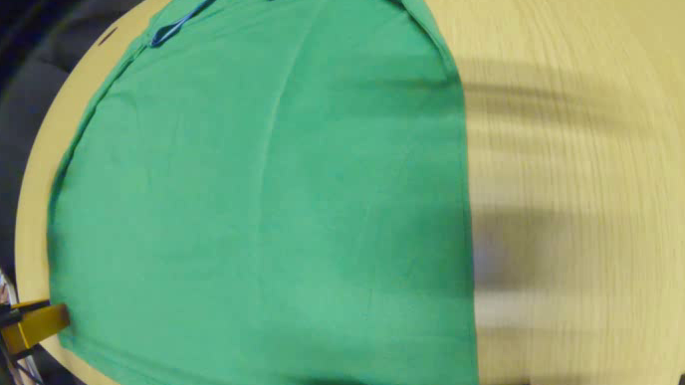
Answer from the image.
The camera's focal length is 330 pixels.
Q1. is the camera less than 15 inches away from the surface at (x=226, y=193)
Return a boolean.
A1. true

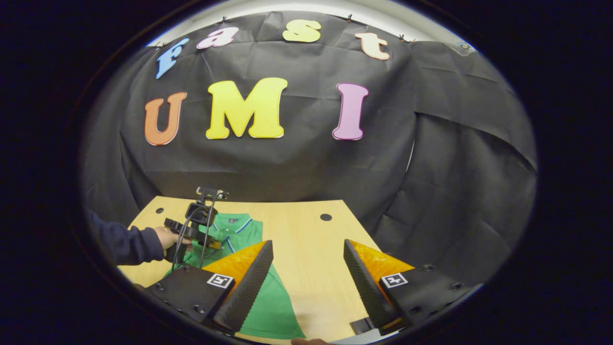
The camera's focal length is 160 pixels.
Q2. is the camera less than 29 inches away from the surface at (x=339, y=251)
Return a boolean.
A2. true

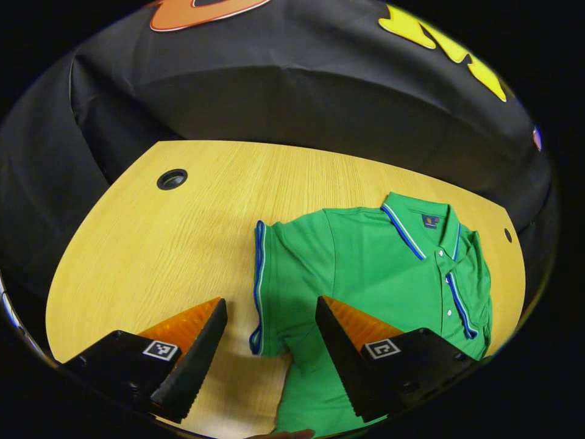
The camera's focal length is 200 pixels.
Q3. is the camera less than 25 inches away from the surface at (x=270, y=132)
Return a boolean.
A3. true

